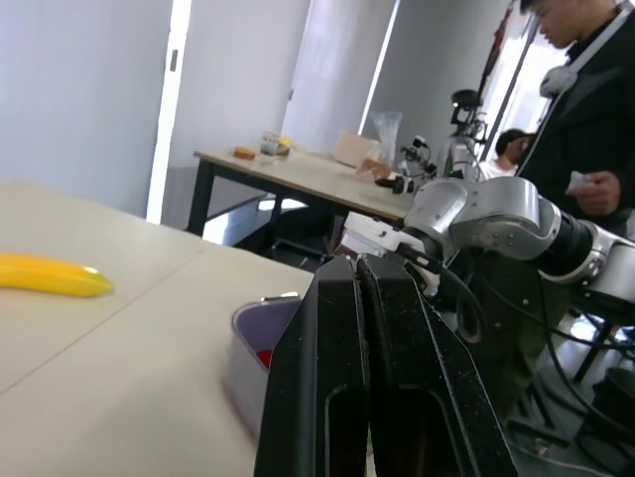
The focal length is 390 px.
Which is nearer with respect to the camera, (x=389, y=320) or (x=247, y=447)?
(x=389, y=320)

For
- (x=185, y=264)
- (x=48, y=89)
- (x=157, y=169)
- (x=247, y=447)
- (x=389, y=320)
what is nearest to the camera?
(x=389, y=320)

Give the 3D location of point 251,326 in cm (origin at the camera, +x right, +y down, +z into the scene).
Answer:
(-6.2, 8.0, 36.2)

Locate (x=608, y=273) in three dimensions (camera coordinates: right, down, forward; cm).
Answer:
(25.7, 2.9, 34.1)

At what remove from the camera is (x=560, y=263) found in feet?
1.135

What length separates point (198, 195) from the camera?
1.240m

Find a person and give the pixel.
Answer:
(586, 120)

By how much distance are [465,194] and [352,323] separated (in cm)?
32.8

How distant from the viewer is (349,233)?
329mm

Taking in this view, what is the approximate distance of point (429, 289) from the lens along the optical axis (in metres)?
0.330

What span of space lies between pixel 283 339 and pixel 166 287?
46.4 cm

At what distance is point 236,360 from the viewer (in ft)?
1.055

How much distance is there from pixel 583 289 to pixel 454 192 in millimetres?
145

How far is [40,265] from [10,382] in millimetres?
149

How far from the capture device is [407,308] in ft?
0.221

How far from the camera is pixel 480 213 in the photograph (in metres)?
0.338

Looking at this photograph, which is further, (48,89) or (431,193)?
(48,89)

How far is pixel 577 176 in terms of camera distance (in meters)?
0.878
